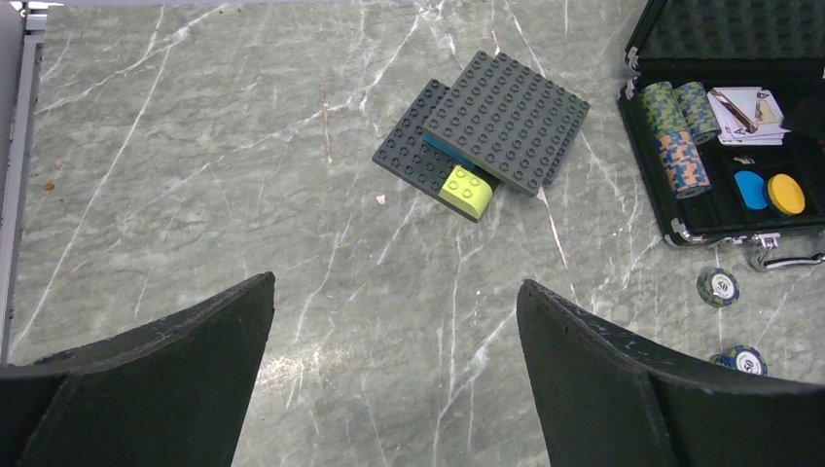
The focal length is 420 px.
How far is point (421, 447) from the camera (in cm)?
36.1
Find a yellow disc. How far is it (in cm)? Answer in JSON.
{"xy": [786, 195], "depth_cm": 48.7}
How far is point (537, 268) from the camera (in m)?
0.434
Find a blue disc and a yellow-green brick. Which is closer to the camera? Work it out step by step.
Blue disc: pixel (748, 180), depth ≈ 49.6 cm
Yellow-green brick: pixel (465, 192), depth ≈ 41.8 cm
Comparison: 41.8 < 49.6
Closer to the camera: yellow-green brick
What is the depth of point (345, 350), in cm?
37.9
